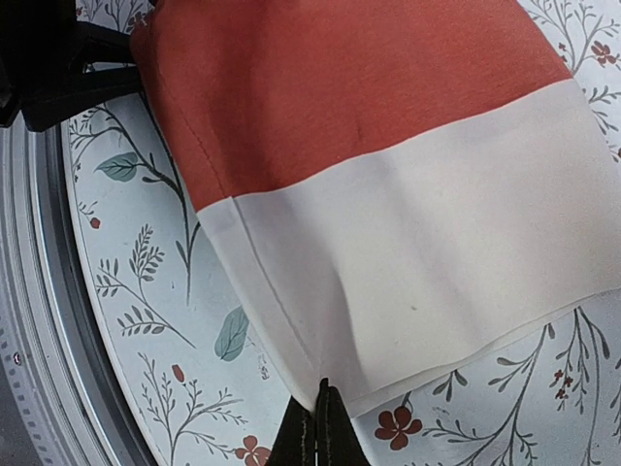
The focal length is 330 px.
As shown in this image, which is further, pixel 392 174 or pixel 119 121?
pixel 119 121

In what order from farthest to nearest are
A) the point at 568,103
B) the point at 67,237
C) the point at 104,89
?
the point at 67,237, the point at 104,89, the point at 568,103

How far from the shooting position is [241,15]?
0.407ft

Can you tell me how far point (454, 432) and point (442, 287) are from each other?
5.7 centimetres

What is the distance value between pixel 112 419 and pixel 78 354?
4.4 centimetres

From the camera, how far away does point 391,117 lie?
0.110m

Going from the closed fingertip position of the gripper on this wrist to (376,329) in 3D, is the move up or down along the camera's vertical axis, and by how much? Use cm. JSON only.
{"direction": "up", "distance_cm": 1.9}

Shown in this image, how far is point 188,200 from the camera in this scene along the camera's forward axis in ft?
0.433

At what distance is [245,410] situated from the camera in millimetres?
121

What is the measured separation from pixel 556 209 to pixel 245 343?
12.6 centimetres

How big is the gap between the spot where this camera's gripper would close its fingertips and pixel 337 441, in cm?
3.0

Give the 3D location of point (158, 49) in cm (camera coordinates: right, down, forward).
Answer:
(-7.1, -8.3, 12.6)

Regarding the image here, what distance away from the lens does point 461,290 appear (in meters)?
0.102

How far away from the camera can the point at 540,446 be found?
0.296 ft

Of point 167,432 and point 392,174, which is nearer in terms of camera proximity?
point 392,174

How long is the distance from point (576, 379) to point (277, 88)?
16.3 centimetres

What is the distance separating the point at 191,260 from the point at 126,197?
0.164ft

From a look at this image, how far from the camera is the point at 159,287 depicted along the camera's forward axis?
134 mm

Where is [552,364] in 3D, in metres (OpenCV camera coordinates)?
(0.088, 0.049, 0.093)

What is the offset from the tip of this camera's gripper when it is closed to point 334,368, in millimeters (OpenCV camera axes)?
(6, -3, 17)

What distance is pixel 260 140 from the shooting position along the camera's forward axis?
121mm

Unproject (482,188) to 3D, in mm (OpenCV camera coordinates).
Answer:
(57, -14, 101)

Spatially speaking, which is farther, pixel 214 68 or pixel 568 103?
pixel 214 68

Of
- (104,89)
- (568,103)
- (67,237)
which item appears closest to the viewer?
(568,103)

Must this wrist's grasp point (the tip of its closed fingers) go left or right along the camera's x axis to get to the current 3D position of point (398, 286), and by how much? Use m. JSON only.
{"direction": "right", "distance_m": 0.027}

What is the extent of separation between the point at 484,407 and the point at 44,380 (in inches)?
10.17

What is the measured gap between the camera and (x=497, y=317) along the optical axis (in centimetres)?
9.9
